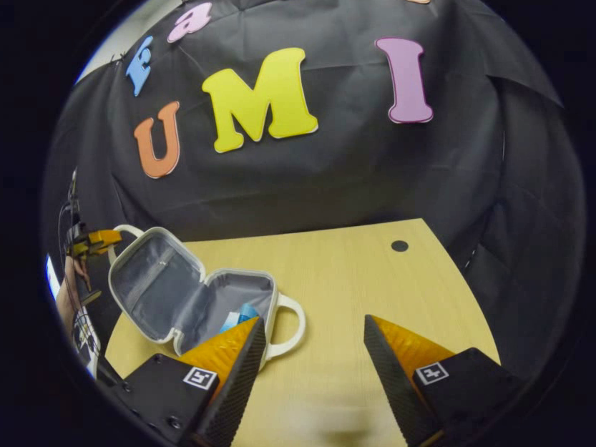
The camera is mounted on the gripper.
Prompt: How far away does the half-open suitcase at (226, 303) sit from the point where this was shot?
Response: roughly 56.5 centimeters

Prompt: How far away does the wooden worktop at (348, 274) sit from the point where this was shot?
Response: roughly 62.5 centimeters

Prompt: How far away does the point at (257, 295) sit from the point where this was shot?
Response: roughly 57.6 centimeters

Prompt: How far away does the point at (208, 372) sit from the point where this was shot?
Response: roughly 7.2 centimeters

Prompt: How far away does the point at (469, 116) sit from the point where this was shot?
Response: roughly 54.4 centimeters

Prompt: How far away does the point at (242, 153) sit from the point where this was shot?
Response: roughly 73.5 centimeters

